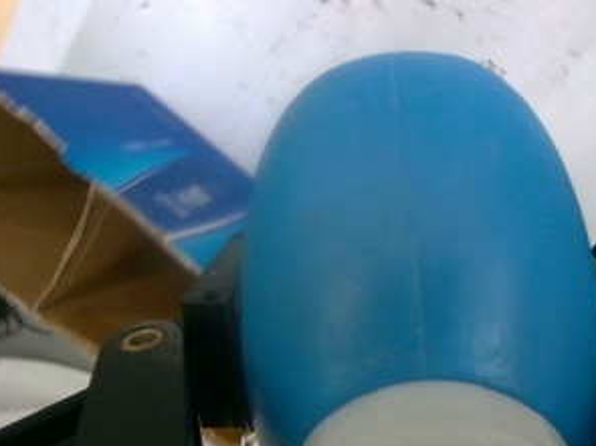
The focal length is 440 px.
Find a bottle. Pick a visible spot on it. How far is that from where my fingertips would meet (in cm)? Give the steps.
Where the fingertips would meet: pixel (391, 271), depth ≈ 11.4 cm
Bottle: pixel (419, 243), depth ≈ 6.9 cm
Ahead = object depth − fingertip depth = 6.9 − 11.4 = -4.5 cm
Right of the fingertips ≈ 0.1 cm
Down from the fingertips ≈ -0.7 cm
Total distance = √(ahead² + right² + down²) = √((-4.5)² + 0.1² + (-0.7)²) = 4.6 cm
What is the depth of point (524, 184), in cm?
7.3
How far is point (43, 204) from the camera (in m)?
0.329
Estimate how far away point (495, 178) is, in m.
0.073
